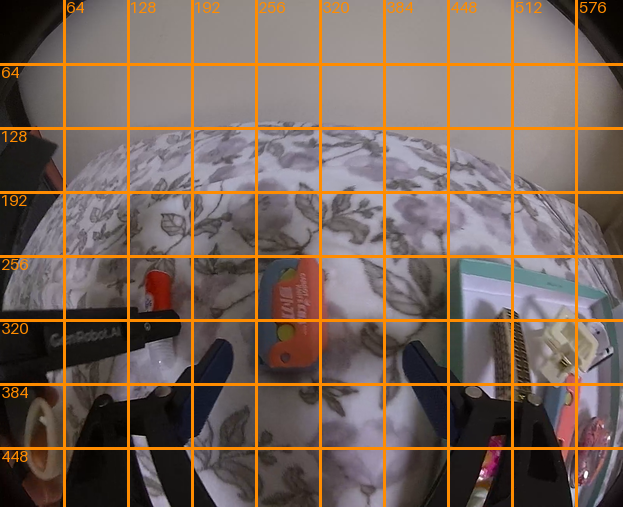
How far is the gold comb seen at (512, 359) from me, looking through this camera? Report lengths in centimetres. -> About 9.3 cm
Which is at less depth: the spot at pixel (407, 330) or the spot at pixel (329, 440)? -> The spot at pixel (329, 440)
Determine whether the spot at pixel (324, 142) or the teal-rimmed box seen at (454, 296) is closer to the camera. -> The teal-rimmed box seen at (454, 296)
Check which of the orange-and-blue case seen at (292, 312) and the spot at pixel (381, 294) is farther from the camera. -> The spot at pixel (381, 294)
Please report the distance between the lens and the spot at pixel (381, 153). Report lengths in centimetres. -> About 24.3 cm
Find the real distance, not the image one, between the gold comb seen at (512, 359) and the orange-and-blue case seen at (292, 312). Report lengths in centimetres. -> About 13.0 cm
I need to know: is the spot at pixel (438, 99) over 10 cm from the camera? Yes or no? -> Yes
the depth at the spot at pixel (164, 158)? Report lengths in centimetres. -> About 29.3 cm
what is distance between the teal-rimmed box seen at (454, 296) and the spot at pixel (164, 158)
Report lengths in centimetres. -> About 41.7 cm
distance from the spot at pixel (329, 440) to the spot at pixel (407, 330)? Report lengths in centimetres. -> About 8.2 cm
